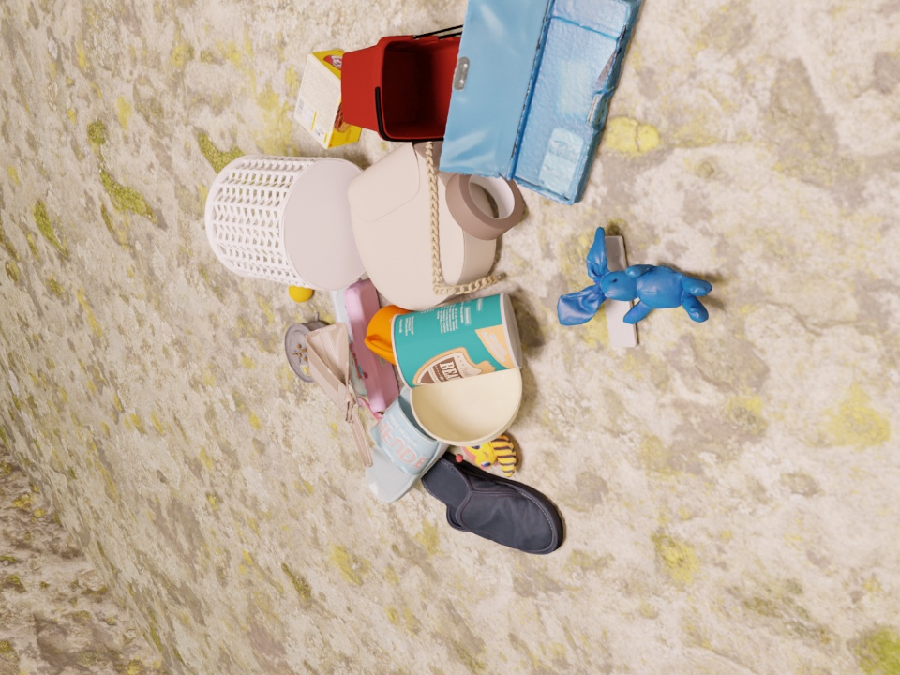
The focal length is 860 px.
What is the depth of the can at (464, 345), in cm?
109.4
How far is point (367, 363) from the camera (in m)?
1.288
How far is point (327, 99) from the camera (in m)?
1.165
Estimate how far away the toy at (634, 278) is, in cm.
92.2
